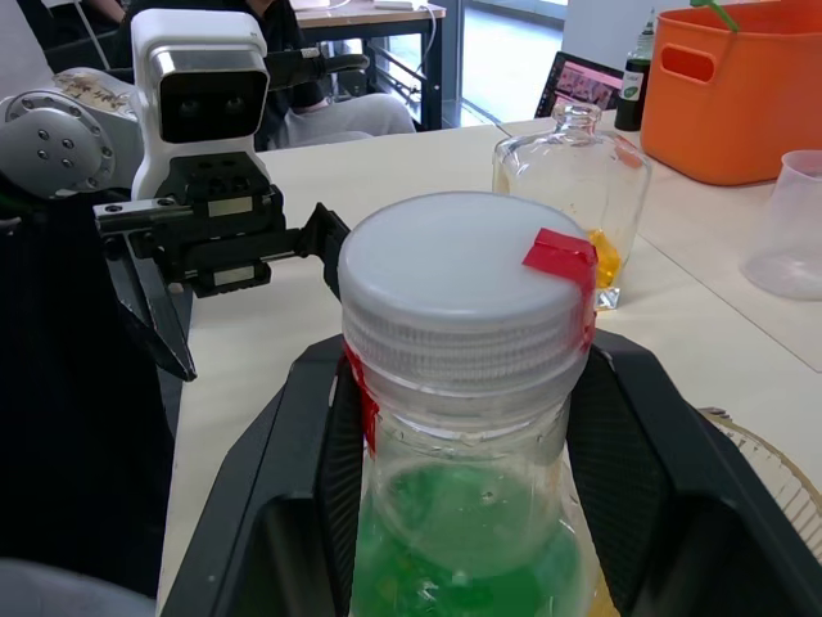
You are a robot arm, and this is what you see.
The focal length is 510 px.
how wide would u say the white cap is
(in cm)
3.2

